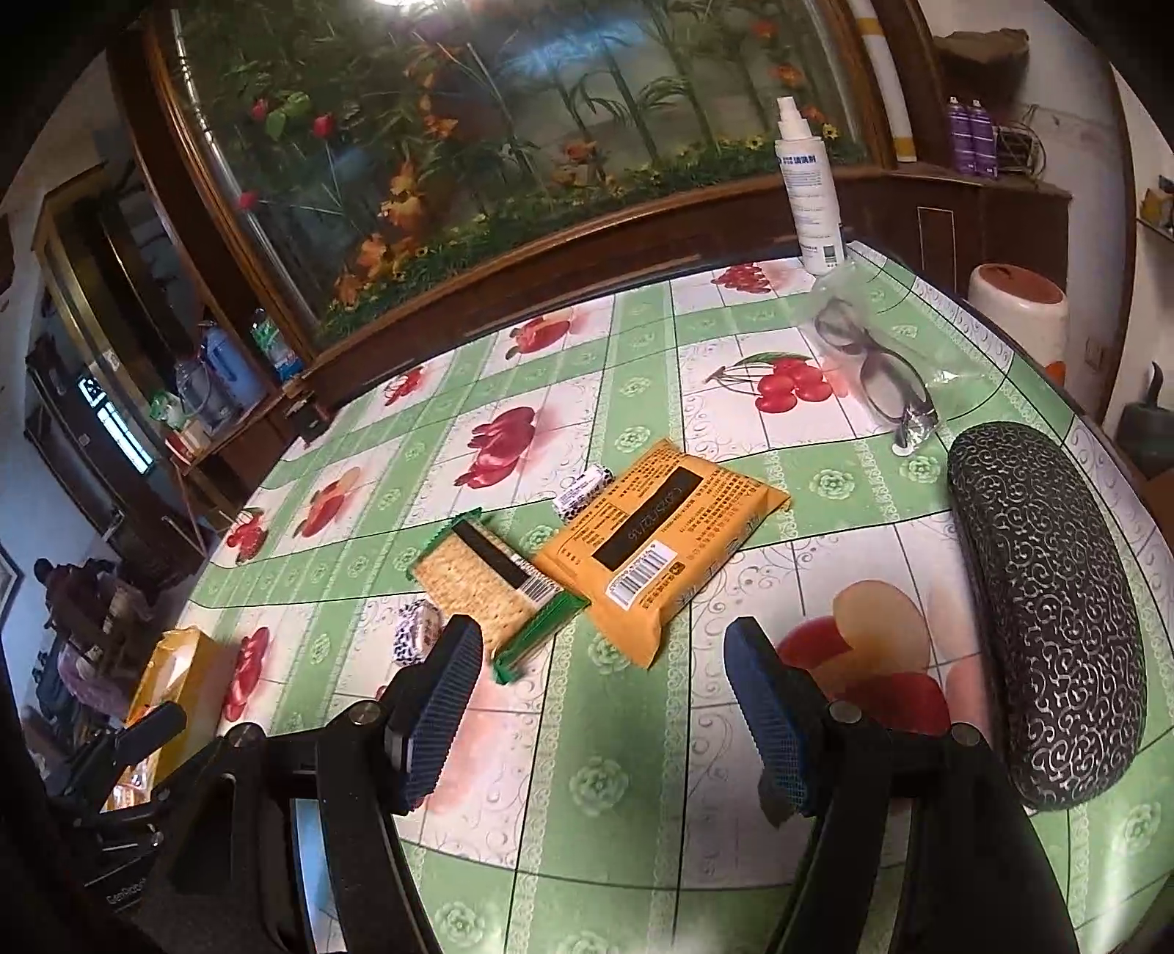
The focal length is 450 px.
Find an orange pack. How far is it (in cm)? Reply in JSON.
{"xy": [650, 541], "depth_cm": 18.8}
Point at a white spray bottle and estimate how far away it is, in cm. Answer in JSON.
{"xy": [800, 153], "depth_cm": 26.1}
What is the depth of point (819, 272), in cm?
34.3
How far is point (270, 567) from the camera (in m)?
0.353
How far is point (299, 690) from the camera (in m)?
0.225
